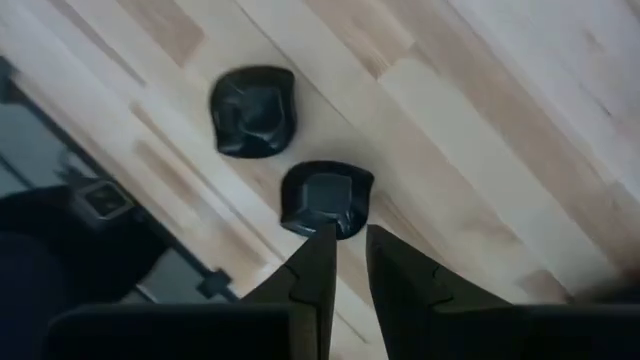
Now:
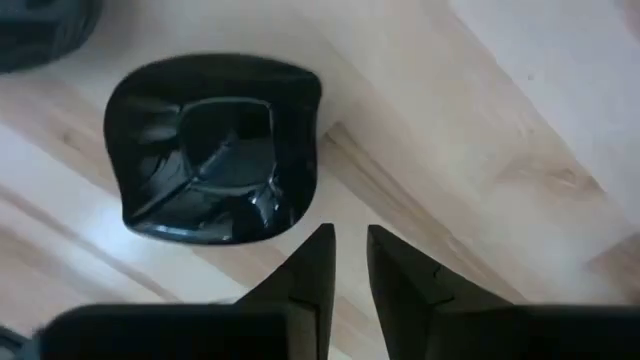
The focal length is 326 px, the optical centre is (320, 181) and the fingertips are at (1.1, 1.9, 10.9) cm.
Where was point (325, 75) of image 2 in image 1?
[376, 173]
